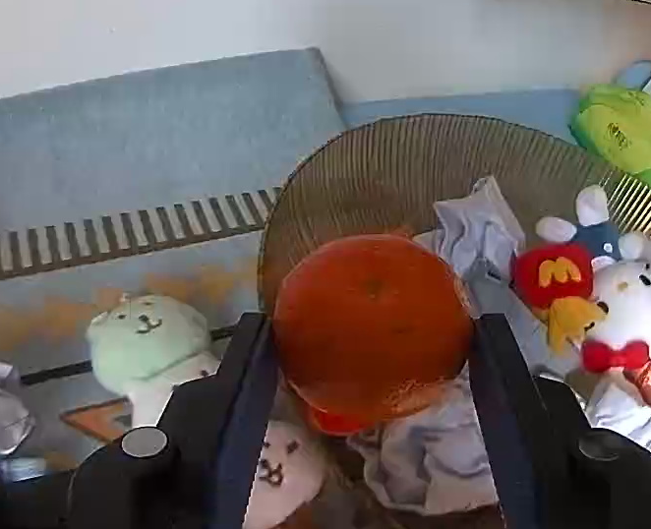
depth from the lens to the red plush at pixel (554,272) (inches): 10.5
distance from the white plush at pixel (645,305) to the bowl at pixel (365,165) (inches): 6.0
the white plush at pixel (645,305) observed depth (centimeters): 25.2
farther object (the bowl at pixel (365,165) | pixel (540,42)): pixel (540,42)
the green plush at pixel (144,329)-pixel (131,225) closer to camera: green plush at pixel (144,329)
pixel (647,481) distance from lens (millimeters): 66
